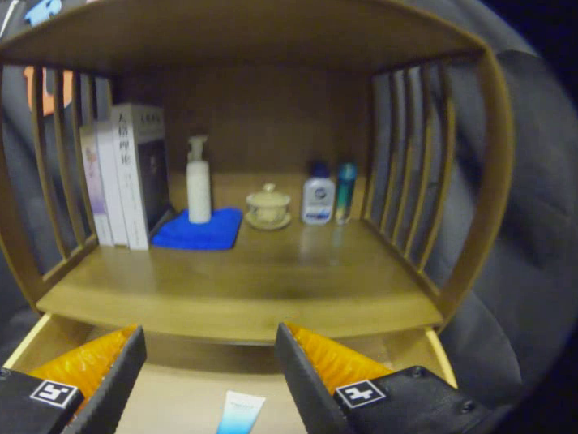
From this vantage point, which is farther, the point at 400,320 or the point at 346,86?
the point at 346,86

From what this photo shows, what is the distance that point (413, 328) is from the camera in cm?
25.5

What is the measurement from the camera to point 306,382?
0.297 feet

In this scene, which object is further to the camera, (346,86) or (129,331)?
(346,86)

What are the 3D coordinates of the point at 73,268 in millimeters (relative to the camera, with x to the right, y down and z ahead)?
(-316, 89, 285)

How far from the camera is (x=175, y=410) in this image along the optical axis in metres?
0.210

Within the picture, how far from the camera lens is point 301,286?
1.068 feet

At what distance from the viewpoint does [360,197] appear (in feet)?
1.853

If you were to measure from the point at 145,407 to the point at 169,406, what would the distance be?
0.102 ft

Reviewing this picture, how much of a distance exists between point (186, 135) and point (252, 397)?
52.0 centimetres

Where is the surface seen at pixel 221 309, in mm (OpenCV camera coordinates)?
(-70, 119, 267)

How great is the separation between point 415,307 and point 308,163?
362 mm

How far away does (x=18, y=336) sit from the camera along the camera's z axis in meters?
0.530

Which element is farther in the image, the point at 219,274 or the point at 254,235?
the point at 254,235

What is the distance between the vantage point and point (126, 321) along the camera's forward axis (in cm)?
21.8

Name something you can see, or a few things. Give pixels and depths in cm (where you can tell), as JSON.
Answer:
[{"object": "wooden drawer", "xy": [177, 415], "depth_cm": 20.2}, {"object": "blue-and-white tube", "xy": [236, 425]}, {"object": "saucer", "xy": [269, 223], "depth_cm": 48.0}, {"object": "white-and-blue bottle", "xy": [318, 195], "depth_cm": 51.2}, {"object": "white pump bottle", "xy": [199, 182], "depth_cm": 45.6}, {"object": "blue cloth", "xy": [201, 230], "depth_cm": 43.0}]

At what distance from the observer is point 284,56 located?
374 mm

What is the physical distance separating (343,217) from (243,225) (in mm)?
216
